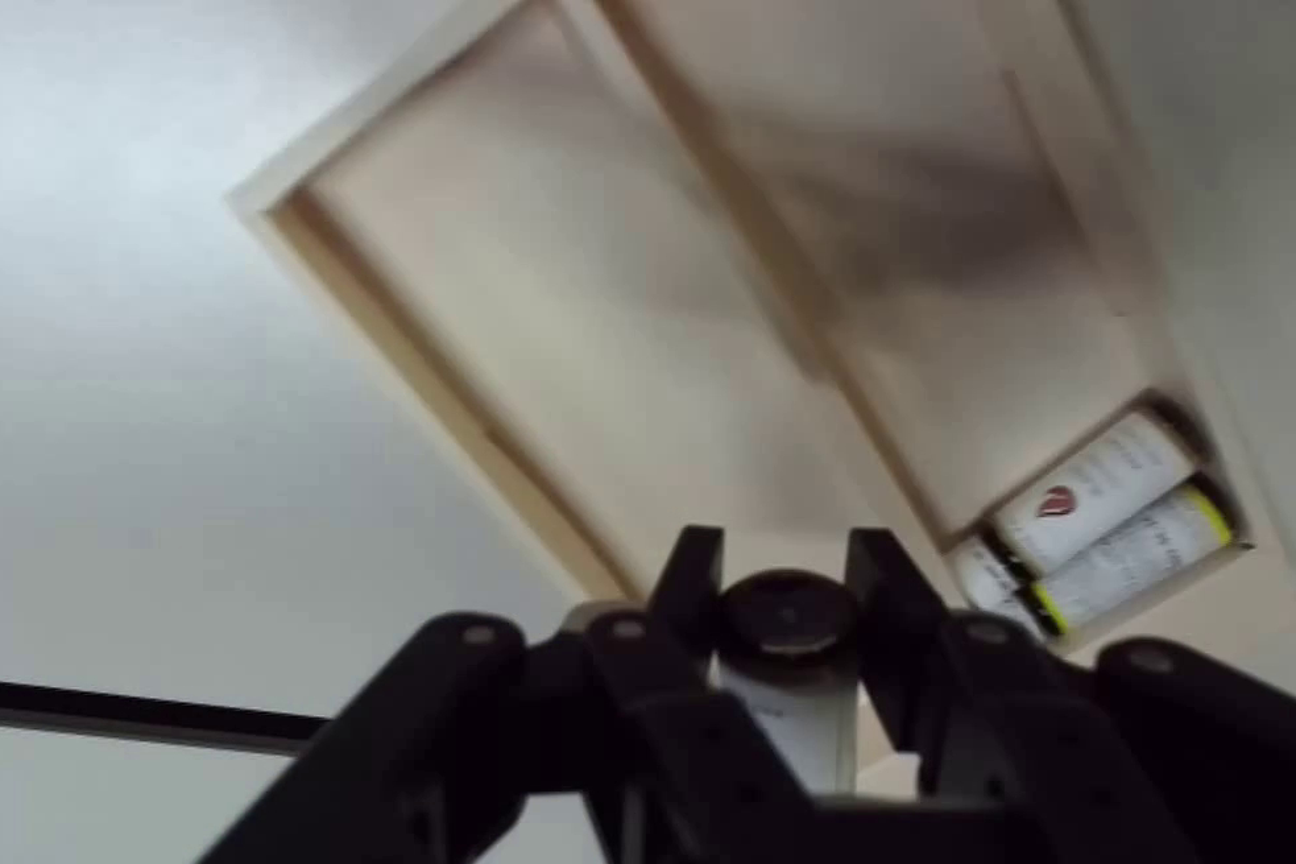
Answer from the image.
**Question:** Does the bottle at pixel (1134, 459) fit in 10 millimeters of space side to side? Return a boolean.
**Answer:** False

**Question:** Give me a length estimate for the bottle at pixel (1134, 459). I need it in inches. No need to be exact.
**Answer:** Around 3 inches, longest side.

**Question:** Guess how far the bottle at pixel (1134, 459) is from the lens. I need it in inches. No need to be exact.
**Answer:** That's 11 inches.

